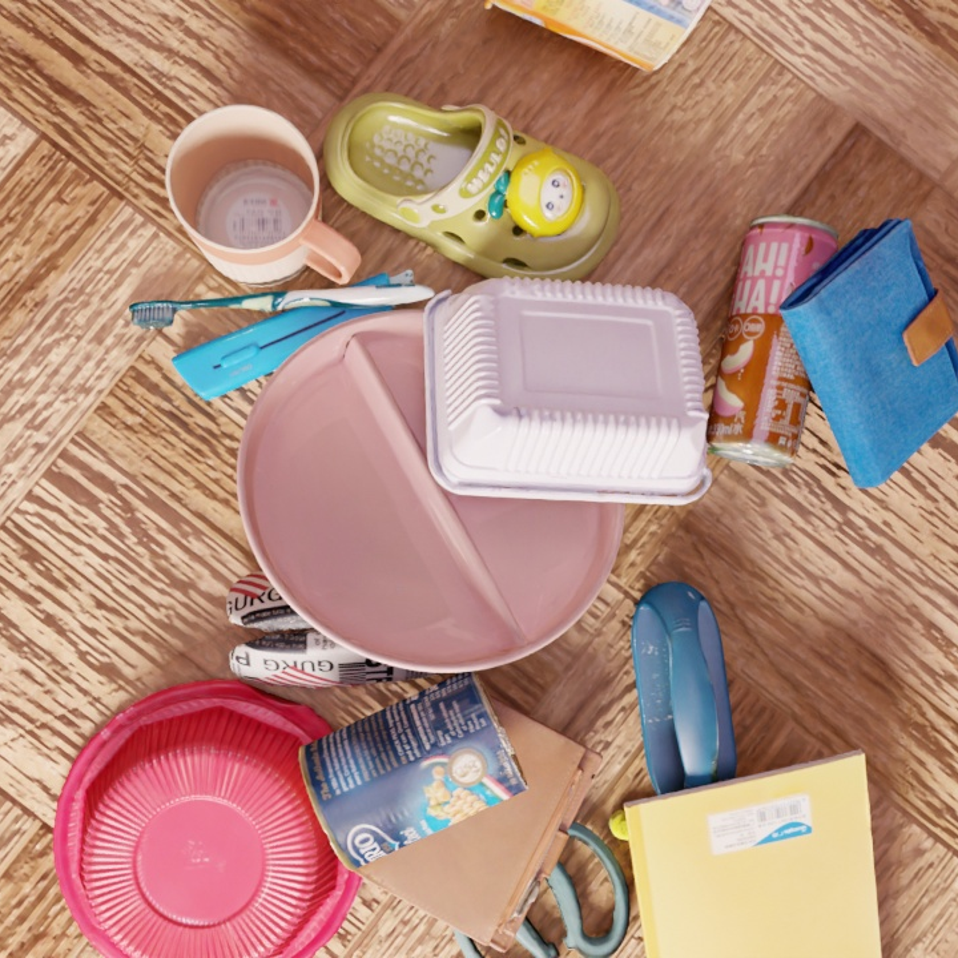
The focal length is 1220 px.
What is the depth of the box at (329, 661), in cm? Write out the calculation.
Opposite edges: (248, 575), (419, 678)
Physical size ~ 12.1 cm
Size in the image = sqrt((419 - 248)**2 + (678 - 575)**2) = 200 px
Distance = focal length * physical size / size in the image = 1220 * 12.1 / 200 = 73.8 cm
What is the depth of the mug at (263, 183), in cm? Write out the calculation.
Opposite edges: (183, 129), (351, 280)
Physical size ~ 13.2 cm
Size in the image = sqrt((351 - 183)**2 + (280 - 129)**2) = 226 px
Distance = focal length * physical size / size in the image = 1220 * 13.2 / 226 = 71.3 cm
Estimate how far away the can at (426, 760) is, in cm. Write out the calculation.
Opposite edges: (315, 815), (503, 728)
Physical size ~ 11.7 cm
Size in the image = sqrt((503 - 315)**2 + (815 - 728)**2) = 207 px
Distance = focal length * physical size / size in the image = 1220 * 11.7 / 207 = 69.0 cm
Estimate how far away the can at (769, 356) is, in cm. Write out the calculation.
Opposite edges: (794, 217), (746, 463)
Physical size ~ 15.5 cm
Size in the image = sqrt((794 - 746)**2 + (463 - 217)**2) = 251 px
Distance = focal length * physical size / size in the image = 1220 * 15.5 / 251 = 75.3 cm
